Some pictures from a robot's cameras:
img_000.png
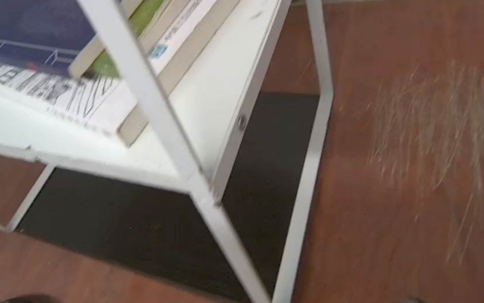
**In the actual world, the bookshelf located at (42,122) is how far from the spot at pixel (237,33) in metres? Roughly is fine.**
0.13

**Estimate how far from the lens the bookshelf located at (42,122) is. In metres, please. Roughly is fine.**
0.22

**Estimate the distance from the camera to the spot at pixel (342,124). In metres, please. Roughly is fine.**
0.38

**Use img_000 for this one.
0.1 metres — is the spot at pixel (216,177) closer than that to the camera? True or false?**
false

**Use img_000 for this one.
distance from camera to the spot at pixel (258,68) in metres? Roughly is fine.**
0.21

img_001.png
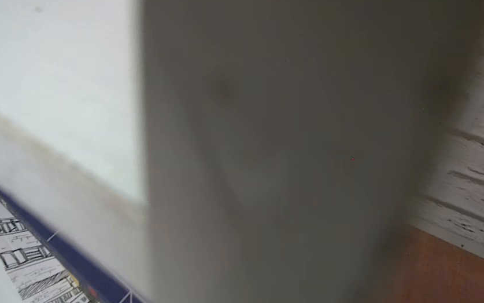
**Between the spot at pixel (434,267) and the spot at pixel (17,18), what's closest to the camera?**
spot at pixel (17,18)

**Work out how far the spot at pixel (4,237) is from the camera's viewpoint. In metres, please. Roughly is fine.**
0.23

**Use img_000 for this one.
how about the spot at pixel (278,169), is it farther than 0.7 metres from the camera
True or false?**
false

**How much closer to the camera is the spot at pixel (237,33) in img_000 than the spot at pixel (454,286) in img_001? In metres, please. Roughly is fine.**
0.22

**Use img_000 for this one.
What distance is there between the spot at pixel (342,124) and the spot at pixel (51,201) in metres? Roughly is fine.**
0.32

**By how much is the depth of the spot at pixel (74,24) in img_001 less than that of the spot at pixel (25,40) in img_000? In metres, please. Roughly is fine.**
0.16

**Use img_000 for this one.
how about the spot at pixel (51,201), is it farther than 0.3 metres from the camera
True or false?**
true

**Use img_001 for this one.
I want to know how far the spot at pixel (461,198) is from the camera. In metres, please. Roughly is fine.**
0.50

